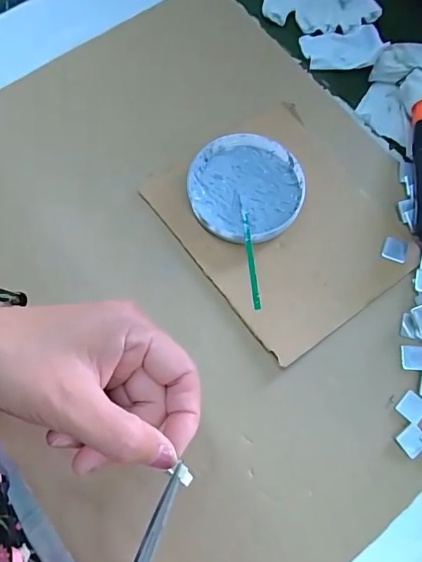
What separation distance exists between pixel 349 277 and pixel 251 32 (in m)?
0.285

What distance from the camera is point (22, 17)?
491 millimetres

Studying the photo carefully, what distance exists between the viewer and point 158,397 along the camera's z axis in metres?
0.242

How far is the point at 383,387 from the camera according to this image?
0.340m

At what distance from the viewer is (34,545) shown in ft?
0.996

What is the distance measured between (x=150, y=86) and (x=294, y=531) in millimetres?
442

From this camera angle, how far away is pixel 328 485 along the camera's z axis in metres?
0.317

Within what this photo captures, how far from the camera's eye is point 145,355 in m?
0.231

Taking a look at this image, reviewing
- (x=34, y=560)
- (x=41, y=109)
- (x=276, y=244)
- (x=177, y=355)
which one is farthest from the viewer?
(x=41, y=109)

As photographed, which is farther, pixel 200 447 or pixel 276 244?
pixel 276 244

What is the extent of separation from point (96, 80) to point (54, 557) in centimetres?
43.0

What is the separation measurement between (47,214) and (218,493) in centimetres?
29.0

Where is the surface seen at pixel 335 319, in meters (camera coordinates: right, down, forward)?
(0.103, 0.032, 0.359)

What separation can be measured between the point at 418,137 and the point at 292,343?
0.782 ft

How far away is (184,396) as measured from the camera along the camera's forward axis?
23.5 centimetres

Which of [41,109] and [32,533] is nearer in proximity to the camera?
[32,533]

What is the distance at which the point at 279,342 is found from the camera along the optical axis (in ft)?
1.146

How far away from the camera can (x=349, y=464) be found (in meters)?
0.321

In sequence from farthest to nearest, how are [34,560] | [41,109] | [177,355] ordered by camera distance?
[41,109] → [34,560] → [177,355]

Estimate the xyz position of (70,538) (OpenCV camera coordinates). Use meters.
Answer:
(-0.097, 0.178, 0.299)

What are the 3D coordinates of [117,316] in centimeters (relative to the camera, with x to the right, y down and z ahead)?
(-4.7, 1.8, 22.6)

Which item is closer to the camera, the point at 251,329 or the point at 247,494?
the point at 247,494

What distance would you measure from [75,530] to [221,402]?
0.133m
